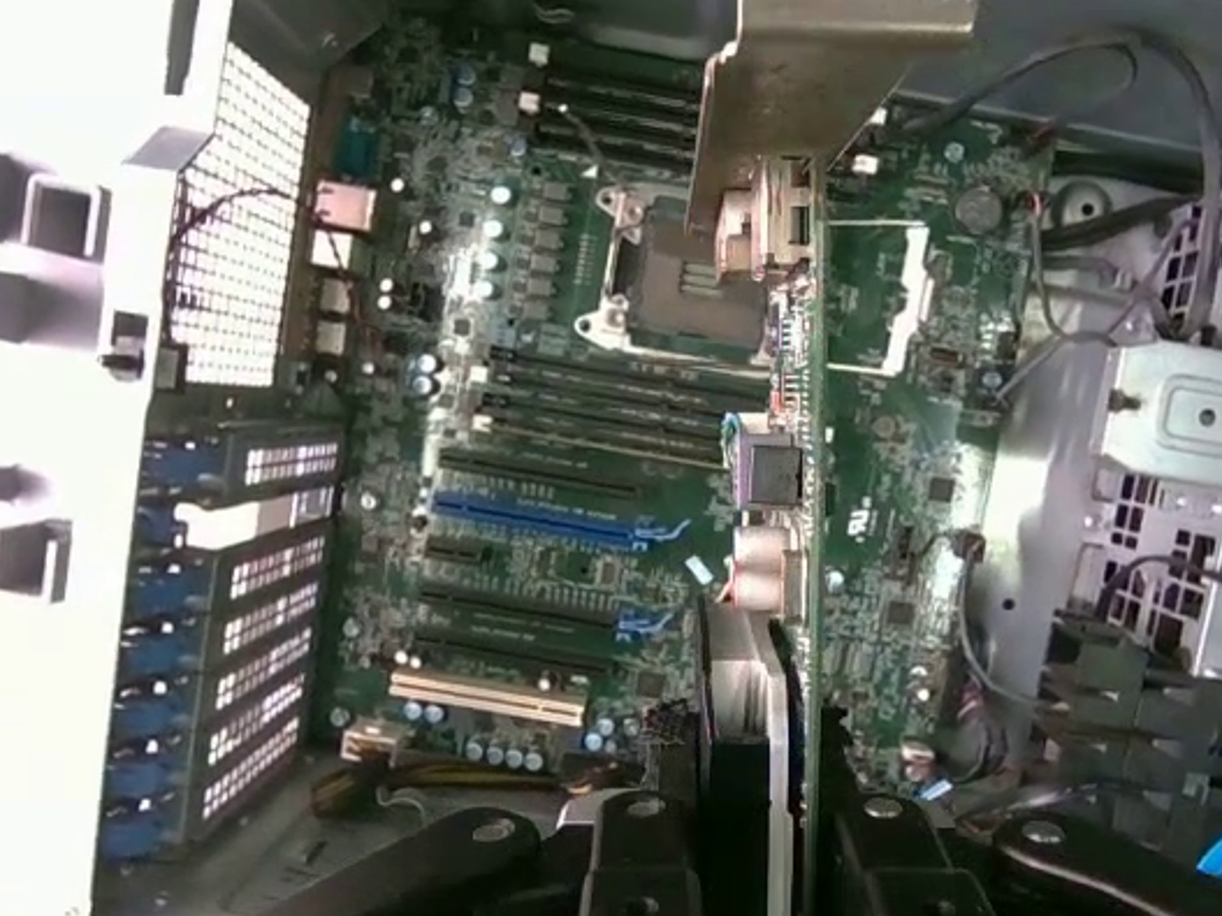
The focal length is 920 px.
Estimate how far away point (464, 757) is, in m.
0.414
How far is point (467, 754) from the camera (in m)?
0.411
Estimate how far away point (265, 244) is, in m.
0.339
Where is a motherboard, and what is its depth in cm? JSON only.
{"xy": [564, 383], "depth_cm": 40.1}
